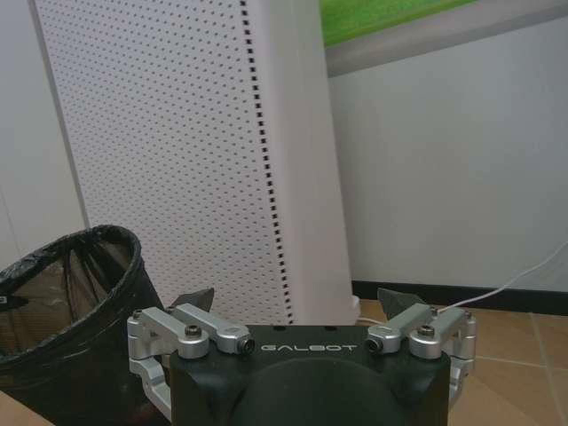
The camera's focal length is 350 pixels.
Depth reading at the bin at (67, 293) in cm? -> ~51.5 cm
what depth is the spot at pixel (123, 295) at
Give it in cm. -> ~37.9 cm
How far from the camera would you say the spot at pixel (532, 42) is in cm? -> ~72.0 cm
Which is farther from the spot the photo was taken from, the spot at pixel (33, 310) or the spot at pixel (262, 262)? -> the spot at pixel (262, 262)
